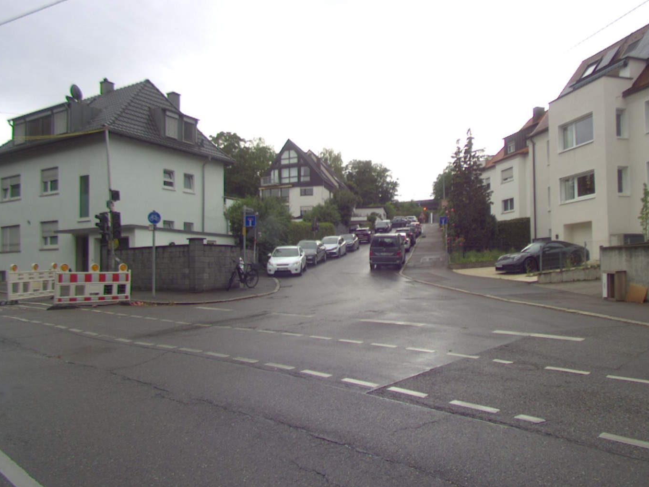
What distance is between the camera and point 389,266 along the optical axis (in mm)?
27108

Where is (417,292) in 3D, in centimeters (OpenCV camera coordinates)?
(327, 168, 1667)

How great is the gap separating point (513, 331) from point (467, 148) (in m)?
25.9

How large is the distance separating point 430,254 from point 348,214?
59.5 ft

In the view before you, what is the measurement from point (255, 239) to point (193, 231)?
20.8 feet

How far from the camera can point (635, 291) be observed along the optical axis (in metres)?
12.4

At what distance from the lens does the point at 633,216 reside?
940 inches

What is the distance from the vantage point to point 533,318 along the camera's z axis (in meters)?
9.74

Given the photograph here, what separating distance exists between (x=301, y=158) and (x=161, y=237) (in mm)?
47633

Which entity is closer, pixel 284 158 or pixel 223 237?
pixel 223 237

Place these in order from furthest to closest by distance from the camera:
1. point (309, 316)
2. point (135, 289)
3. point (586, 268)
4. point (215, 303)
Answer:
point (135, 289), point (586, 268), point (215, 303), point (309, 316)

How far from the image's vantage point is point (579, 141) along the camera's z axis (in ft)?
92.4

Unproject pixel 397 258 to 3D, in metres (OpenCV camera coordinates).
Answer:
(4.19, 0.83, 26.97)

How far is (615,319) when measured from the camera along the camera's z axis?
9.17 meters

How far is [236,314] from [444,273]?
14.8 metres

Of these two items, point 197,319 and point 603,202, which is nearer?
point 197,319

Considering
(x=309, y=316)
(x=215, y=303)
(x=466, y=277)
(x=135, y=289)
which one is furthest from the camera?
(x=466, y=277)

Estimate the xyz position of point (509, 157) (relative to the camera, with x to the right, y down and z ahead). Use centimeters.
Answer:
(1725, -776, 4347)

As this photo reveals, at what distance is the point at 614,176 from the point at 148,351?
2637cm

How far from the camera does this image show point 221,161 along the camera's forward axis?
3110 cm

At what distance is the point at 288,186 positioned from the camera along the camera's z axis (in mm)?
70210

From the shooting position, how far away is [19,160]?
2993 centimetres

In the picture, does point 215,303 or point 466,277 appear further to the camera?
point 466,277
